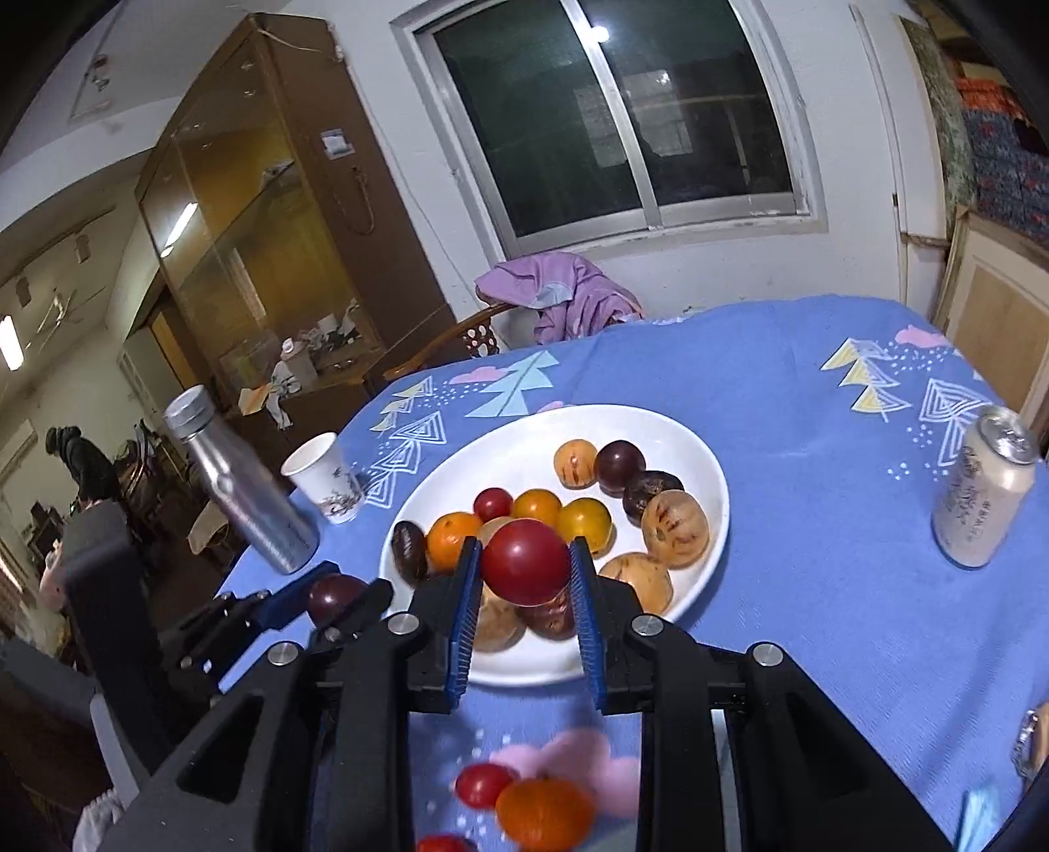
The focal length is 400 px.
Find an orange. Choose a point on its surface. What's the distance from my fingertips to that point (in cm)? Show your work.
Where the fingertips would meet: pixel (530, 558), depth ~ 12.9 cm
Orange: pixel (453, 527), depth ~ 27.6 cm
Forward = object depth - fingertip depth = 27.6 - 12.9 = 14.7 cm
Right of the fingertips ~ -5.3 cm
Down from the fingertips ~ 2.0 cm
Total distance = sqrt(forward**2 + right**2 + down**2) = sqrt(14.7**2 + (-5.3)**2 + 2.0**2) = 15.8 cm
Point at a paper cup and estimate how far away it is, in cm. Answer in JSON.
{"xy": [318, 468], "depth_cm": 37.5}
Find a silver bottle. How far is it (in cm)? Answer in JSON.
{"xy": [242, 486], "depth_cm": 31.9}
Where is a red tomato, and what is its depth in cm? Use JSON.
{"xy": [478, 785], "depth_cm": 14.6}
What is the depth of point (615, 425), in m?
0.343
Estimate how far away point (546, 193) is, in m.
1.246
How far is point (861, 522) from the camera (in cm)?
20.3
